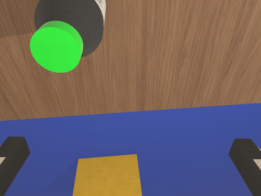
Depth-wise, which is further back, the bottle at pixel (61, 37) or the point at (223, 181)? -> The more distant is the point at (223, 181).
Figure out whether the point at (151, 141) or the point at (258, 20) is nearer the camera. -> The point at (258, 20) is in front.
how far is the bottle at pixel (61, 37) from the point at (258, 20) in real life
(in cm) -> The distance is about 29.8 centimetres.
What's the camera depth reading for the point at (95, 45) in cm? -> 15.6 centimetres.
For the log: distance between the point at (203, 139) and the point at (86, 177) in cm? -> It's about 111.9 centimetres.
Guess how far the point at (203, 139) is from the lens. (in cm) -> Maybe 172.4 centimetres.
